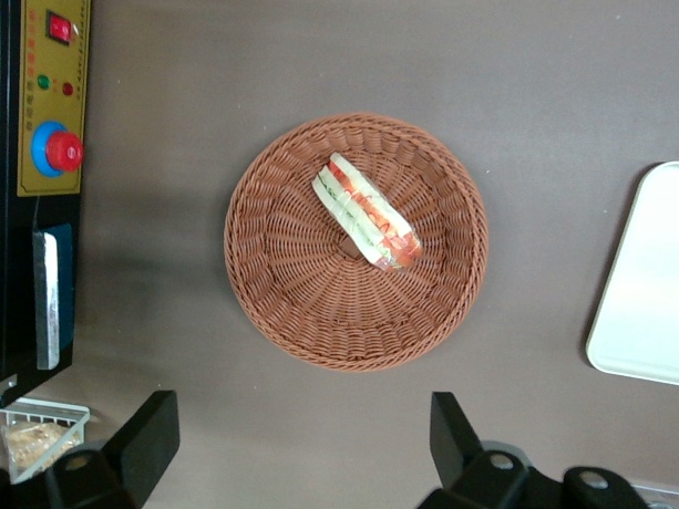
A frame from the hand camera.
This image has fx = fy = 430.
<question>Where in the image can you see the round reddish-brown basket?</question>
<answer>(271, 289)</answer>
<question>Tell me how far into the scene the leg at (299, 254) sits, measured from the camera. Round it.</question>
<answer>I'd need a view that shows the leg, and this one doesn't.</answer>
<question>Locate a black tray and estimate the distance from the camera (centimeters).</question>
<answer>I can't spot any black tray.</answer>
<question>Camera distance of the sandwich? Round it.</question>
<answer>43 cm.</answer>
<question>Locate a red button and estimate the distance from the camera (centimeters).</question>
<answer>(52, 149), 45 cm</answer>
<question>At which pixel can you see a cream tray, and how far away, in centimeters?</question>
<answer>(652, 277), 52 cm</answer>
